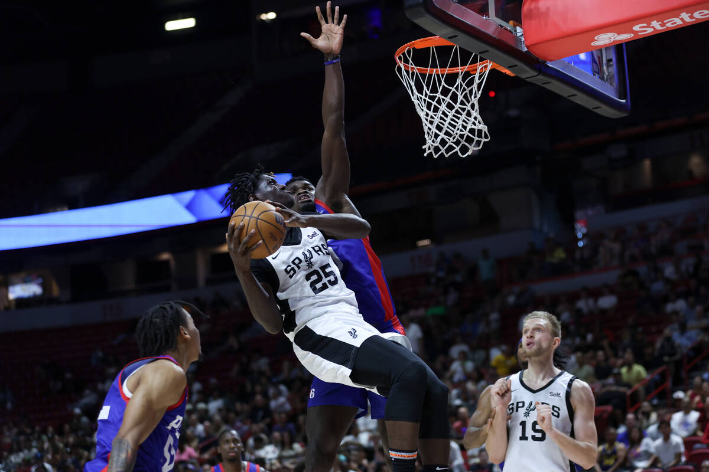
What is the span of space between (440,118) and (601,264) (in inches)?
537

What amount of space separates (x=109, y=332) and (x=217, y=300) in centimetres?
324

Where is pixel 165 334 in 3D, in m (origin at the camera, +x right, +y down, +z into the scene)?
(-0.82, 0.43, 3.55)

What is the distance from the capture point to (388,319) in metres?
4.63

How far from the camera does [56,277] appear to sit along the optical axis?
81.7 ft

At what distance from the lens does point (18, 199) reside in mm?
20594

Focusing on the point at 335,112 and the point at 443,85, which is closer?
the point at 335,112

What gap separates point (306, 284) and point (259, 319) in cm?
31

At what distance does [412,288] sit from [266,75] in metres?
6.37

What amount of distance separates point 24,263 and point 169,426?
21.5 metres

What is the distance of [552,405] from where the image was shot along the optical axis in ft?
15.2

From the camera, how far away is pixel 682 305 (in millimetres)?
14016

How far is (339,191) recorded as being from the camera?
4.50m

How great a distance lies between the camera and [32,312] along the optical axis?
23.8 metres

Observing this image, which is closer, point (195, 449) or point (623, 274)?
point (195, 449)

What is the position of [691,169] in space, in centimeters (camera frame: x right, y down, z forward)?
(893, -176, 2184)

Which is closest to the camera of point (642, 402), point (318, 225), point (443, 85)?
point (318, 225)

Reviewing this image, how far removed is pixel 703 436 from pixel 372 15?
40.0 ft

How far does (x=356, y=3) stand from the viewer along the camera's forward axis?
17812mm

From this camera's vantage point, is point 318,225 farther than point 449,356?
No

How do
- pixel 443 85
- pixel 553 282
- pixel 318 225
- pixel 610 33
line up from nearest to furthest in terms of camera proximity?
pixel 318 225
pixel 610 33
pixel 443 85
pixel 553 282

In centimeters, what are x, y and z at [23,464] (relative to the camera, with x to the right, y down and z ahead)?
(-556, 383, 1384)

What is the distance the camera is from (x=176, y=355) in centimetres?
360
